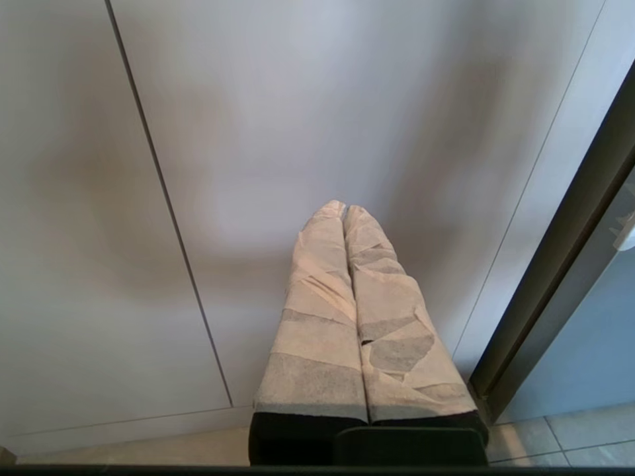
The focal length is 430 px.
What depth does the camera see point (447,229) at? Tell me briefly.

61.3 centimetres from the camera.

what is distance of point (557,201) to the camera
Tell me briefly.

Roughly 61.5 centimetres.

What's the z-distance of point (575,396) from the camera? Answer in a sentence.

It's 93.9 centimetres away.

Assess if point (251,329) is at a larger distance from the camera than point (505,323). True or false?

False.

How far apart are point (251,329) and point (29,238) in real space, point to point? Tell me briefly.

Straight line: 34.1 centimetres.

From where this photo was taken, how far away is point (29,238)? Tell me briefly.

Estimated at 48.8 centimetres.

